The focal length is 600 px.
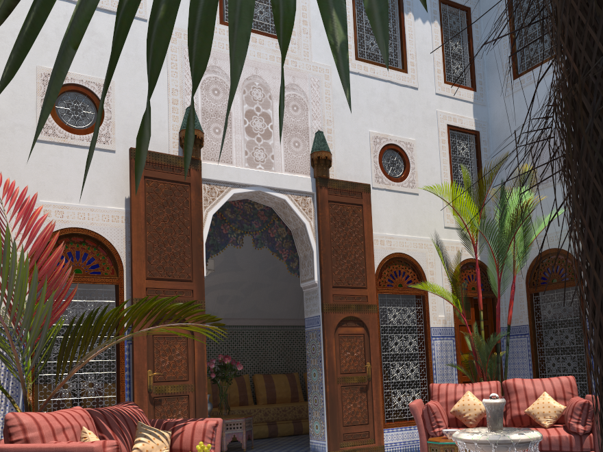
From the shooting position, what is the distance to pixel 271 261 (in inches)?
304

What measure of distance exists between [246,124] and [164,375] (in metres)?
2.24

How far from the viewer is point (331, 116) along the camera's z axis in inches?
226

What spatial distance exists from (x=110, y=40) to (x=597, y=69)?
4.84 metres

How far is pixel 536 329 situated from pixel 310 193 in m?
2.73

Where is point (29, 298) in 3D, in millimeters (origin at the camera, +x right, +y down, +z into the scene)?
(-1384, 369, 3024)

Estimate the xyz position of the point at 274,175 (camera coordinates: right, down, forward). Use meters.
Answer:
(-0.23, -0.42, 5.28)

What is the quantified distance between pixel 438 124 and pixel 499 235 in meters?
1.77

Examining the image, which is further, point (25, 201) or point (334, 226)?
point (334, 226)

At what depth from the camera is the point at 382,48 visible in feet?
5.25

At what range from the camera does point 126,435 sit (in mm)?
3254

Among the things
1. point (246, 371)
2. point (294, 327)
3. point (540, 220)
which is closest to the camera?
point (540, 220)

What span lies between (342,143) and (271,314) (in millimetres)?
2698

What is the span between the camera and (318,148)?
5.48 meters

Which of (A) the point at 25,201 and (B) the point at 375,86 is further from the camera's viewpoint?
(B) the point at 375,86

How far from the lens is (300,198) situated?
211 inches

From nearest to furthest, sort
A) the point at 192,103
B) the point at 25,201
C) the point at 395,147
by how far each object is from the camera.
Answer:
1. the point at 192,103
2. the point at 25,201
3. the point at 395,147

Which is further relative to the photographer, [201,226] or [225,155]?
[225,155]

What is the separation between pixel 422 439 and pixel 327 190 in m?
2.33

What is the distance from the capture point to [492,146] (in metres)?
6.76

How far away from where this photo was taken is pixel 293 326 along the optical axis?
7653 millimetres

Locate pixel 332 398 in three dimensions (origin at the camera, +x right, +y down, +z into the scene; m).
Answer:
(0.27, 1.47, 4.99)

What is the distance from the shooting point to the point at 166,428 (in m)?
3.49
